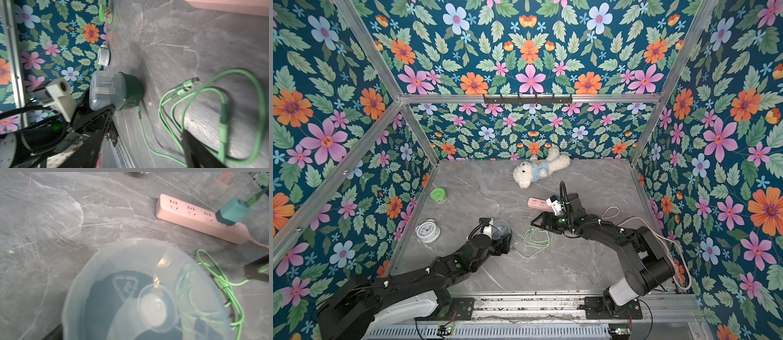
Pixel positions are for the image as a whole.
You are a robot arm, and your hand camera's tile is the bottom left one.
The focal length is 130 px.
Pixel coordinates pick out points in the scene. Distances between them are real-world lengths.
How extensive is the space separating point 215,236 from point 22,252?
1.197 ft

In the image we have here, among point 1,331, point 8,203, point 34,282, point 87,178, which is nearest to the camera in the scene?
point 1,331

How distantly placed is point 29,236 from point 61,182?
4.71 inches

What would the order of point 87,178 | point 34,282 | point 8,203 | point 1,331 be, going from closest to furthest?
point 1,331 < point 34,282 < point 8,203 < point 87,178

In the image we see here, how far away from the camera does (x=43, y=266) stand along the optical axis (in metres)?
0.166

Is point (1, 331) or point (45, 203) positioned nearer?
point (1, 331)

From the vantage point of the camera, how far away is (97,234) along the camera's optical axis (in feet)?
0.690

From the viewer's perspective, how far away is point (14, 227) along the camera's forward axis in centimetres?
17.7

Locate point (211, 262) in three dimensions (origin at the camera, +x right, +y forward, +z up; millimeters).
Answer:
(158, 259, -12)

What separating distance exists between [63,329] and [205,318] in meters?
0.128

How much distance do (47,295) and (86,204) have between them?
6.15 inches

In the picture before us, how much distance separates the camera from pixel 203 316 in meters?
0.128

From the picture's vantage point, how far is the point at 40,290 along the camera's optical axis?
153 millimetres

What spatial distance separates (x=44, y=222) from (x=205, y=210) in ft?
1.033

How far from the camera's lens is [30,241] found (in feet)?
0.574

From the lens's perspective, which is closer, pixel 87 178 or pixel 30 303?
pixel 30 303

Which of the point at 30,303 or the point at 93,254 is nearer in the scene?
the point at 30,303

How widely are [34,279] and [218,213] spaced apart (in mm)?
354

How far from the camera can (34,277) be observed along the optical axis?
15.8 centimetres

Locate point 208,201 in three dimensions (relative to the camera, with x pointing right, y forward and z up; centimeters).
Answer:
(21.9, 36.9, 15.1)

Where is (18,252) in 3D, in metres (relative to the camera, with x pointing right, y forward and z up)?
(-0.150, 0.165, 0.005)

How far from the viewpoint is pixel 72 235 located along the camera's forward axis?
0.643ft

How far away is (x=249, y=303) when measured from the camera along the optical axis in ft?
0.785
